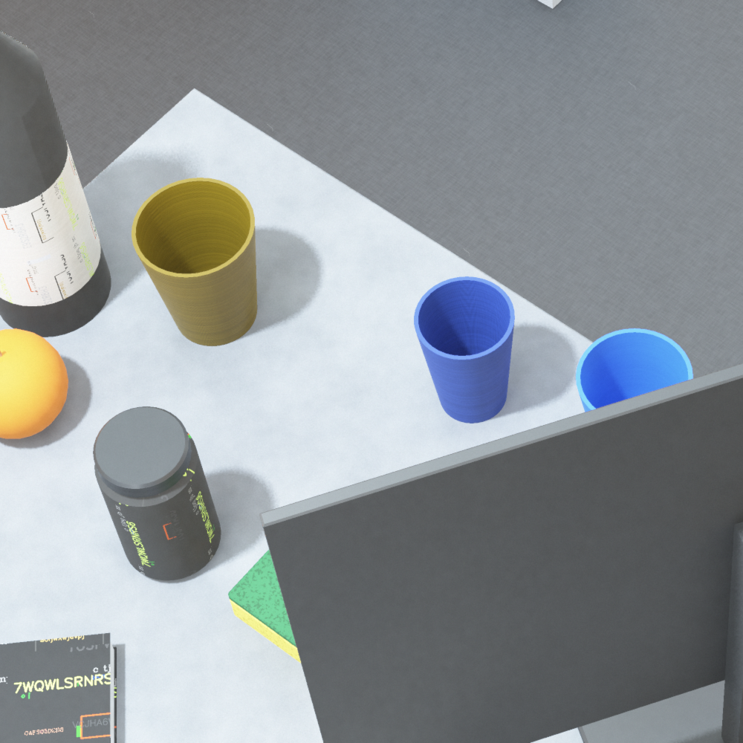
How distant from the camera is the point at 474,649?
4.144 feet

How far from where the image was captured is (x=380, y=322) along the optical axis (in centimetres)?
167.2

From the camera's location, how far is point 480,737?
1356mm

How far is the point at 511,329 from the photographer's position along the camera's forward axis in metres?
1.541

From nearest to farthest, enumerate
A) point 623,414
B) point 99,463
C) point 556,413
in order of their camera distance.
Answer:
point 623,414 → point 99,463 → point 556,413

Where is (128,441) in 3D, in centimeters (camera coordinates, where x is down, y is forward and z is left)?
(4.5, 148.6, 15.7)

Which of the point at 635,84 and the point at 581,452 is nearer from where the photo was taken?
the point at 581,452

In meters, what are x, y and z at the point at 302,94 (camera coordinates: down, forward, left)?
(-0.365, 3.039, 0.091)

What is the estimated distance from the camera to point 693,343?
2760 millimetres

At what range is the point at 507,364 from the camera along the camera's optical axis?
5.157 feet

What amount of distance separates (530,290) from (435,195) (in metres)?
0.194

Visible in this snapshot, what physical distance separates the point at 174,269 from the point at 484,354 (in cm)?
27.0

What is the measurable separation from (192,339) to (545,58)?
1456 mm

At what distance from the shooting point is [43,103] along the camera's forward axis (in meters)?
1.526

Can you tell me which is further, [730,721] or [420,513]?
[730,721]

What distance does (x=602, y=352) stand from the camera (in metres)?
1.553

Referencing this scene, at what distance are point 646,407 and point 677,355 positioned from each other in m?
0.432
